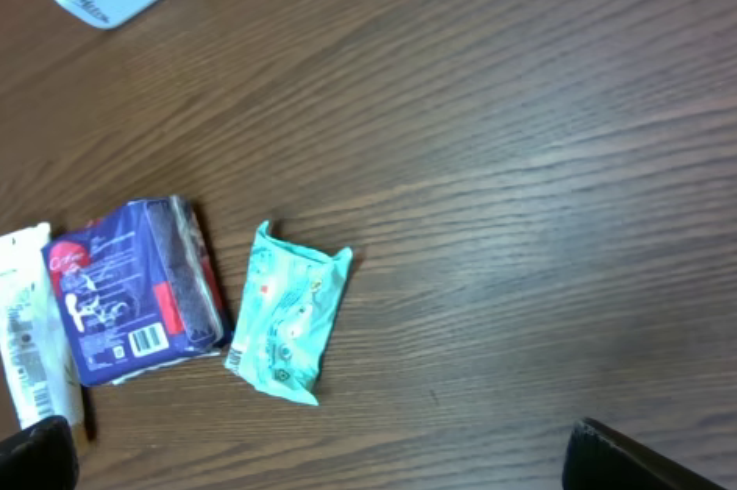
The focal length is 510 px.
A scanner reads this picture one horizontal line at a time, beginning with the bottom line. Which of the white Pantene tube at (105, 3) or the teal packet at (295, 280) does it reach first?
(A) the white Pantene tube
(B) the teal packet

(B) the teal packet

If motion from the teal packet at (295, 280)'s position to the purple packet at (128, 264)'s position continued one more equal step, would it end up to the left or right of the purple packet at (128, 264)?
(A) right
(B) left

(B) left

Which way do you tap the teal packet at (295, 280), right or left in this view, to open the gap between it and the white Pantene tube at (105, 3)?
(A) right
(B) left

(A) right

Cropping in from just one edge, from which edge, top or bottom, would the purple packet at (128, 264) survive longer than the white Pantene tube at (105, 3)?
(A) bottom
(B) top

(B) top

